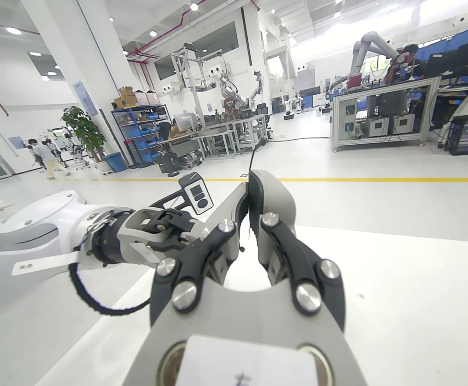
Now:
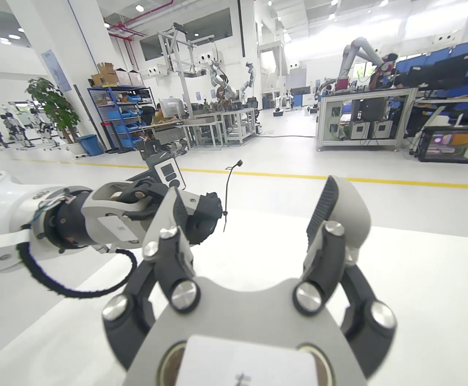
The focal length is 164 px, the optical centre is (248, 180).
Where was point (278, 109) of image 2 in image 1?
[289, 113]
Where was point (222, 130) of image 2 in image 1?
[234, 138]
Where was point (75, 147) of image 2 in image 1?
[102, 165]
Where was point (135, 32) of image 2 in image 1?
[149, 56]
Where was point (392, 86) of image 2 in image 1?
[411, 77]
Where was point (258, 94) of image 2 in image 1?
[267, 100]
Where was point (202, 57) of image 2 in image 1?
[211, 71]
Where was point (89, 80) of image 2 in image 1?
[112, 104]
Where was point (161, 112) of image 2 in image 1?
[176, 127]
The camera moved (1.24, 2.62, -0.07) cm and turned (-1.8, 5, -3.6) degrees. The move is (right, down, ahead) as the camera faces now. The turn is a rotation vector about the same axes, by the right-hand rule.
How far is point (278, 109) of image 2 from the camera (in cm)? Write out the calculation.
In image 1: (289, 113)
Lens distortion: small
With the camera's turn undone = (289, 113) rotated by (1.8, -5, 3.6) degrees = (279, 111)
Disparity in y = 111 − 109 = 2 px, too small to triangulate
Depth ≈ 597.9 cm
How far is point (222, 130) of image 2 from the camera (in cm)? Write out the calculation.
In image 1: (234, 138)
Lens distortion: small
With the camera's turn undone = (234, 138) rotated by (1.8, -5, 3.6) degrees = (222, 131)
Disparity in y = 131 − 130 = 1 px, too small to triangulate
Depth ≈ 399.4 cm
